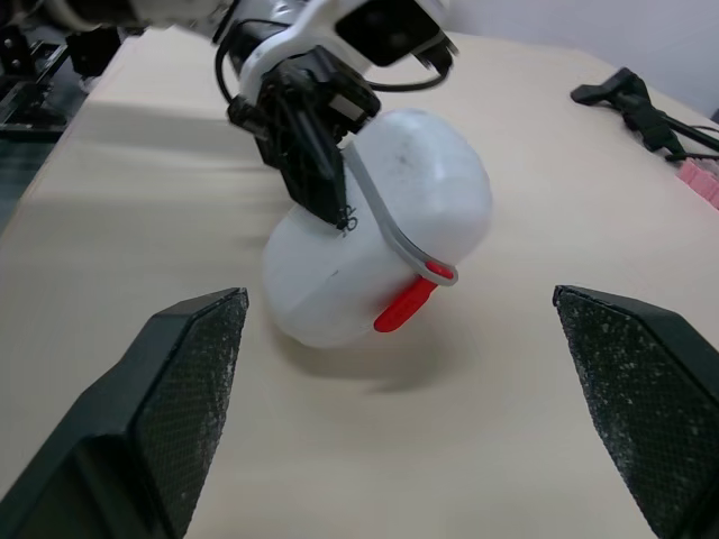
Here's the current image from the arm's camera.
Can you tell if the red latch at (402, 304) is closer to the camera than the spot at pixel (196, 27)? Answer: Yes
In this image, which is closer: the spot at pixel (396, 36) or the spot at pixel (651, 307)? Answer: spot at pixel (651, 307)
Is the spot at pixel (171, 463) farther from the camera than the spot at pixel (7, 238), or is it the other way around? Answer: spot at pixel (7, 238)
